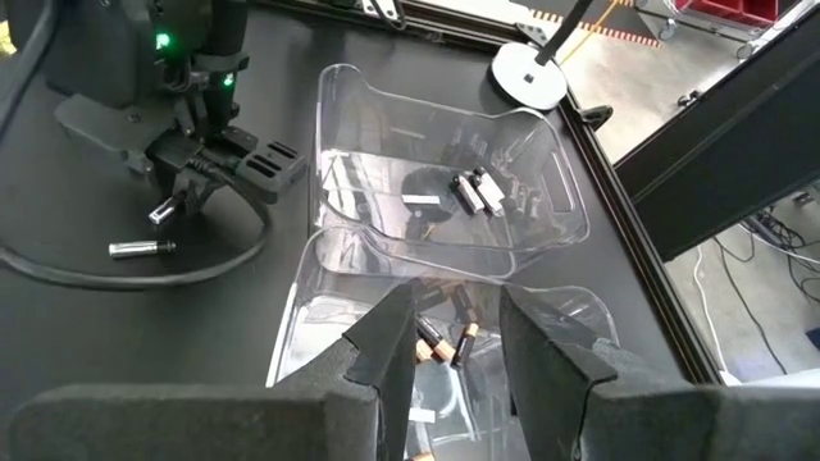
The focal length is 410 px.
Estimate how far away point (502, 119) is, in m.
0.47
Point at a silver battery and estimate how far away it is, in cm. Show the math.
Location: (468, 192)
Endpoints: (459, 176), (478, 210)
Apparent size = √((478 − 459)² + (210 − 176)²) = 39 px
Physical size ≈ 4.6 cm
Distance = focal length × physical size ÷ apparent size = 410 × 4.6 ÷ 39 = 48.4 cm
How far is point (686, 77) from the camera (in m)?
2.97
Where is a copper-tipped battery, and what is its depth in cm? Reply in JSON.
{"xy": [470, 331], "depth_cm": 37.7}
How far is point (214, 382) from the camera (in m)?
0.31
